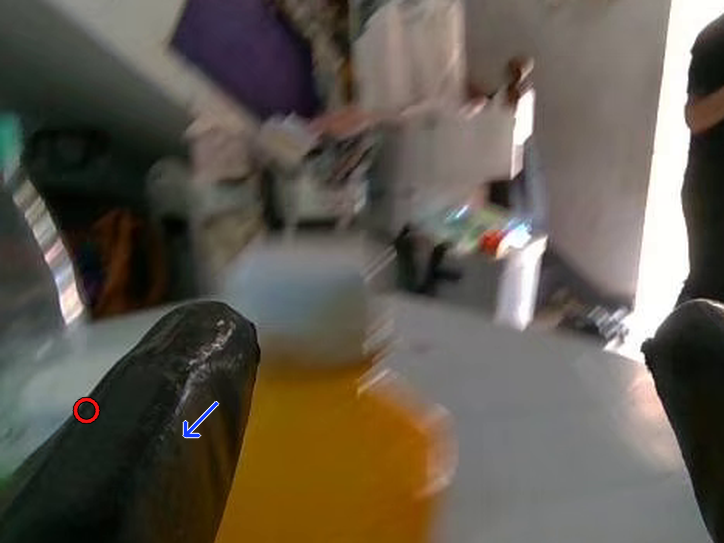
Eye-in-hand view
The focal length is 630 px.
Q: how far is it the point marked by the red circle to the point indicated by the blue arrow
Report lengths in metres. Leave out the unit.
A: 0.011
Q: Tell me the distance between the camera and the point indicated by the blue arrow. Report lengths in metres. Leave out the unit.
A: 0.069
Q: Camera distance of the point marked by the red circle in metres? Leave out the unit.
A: 0.070
